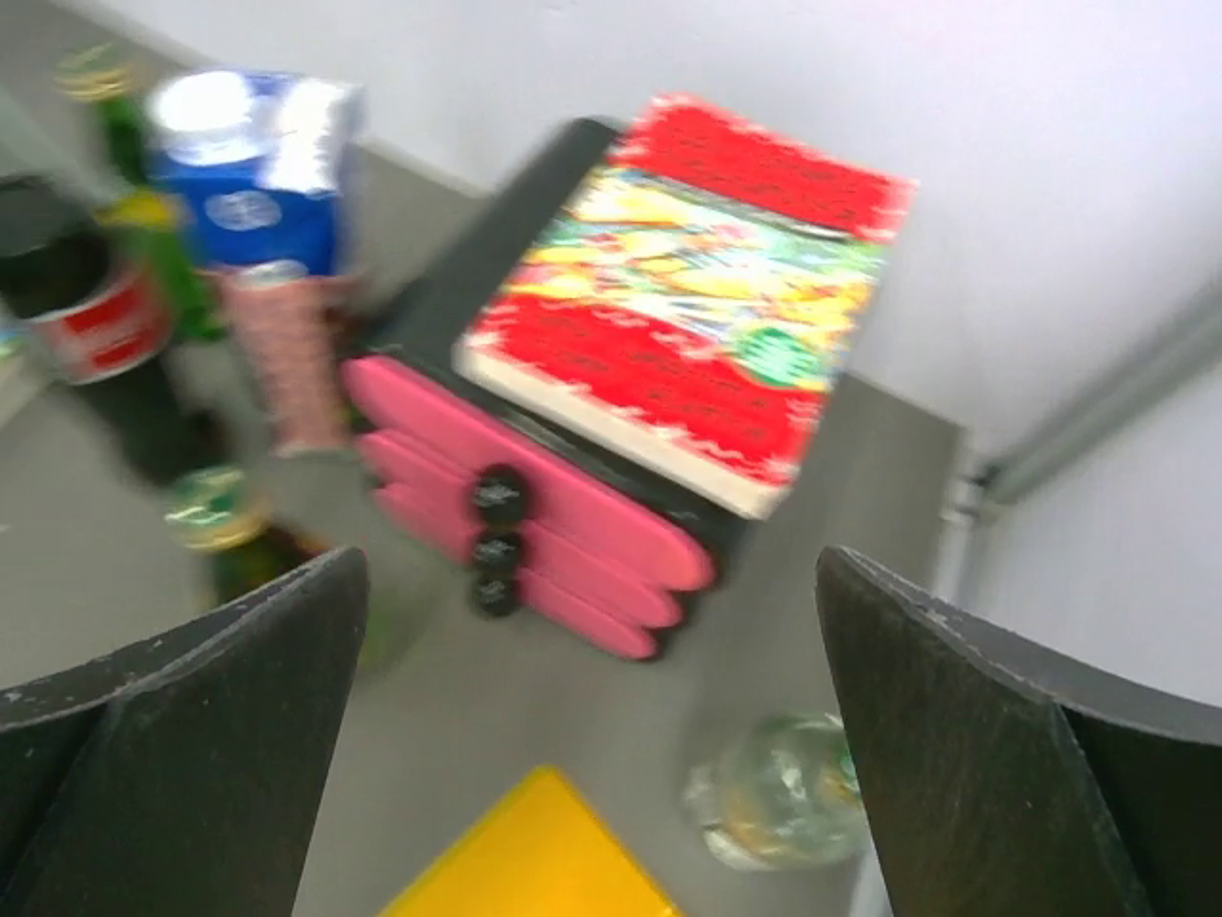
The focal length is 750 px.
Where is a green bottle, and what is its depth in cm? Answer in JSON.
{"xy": [96, 77], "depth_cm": 36.2}
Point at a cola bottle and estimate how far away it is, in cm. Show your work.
Location: (90, 314)
Edges: (49, 361), (155, 290)
Size in pixels = √((155 − 49)² + (361 − 290)²) = 128 px
Physical size ≈ 5.3 cm
Depth = focal length × physical size ÷ size in pixels = 750 × 5.3 ÷ 128 = 31.1 cm
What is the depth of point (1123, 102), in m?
0.369
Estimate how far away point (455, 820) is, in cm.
38.7
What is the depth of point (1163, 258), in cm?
41.8
